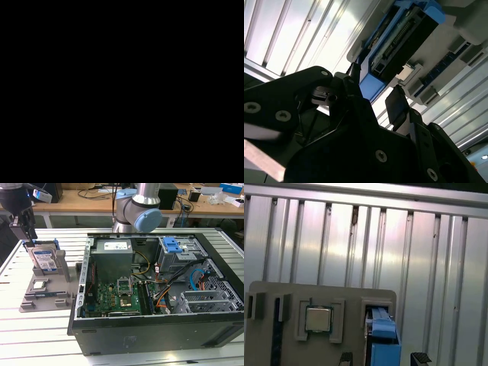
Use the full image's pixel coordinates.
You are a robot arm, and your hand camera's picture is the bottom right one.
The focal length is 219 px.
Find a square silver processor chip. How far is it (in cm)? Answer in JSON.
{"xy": [318, 319], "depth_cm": 29.1}
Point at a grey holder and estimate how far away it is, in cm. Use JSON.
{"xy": [326, 299], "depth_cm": 30.3}
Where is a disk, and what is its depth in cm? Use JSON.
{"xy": [381, 332], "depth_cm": 15.1}
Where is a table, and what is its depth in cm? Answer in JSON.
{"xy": [457, 280], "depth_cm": 31.6}
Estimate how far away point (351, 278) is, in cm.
31.3
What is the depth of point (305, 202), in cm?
31.8
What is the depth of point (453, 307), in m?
0.31
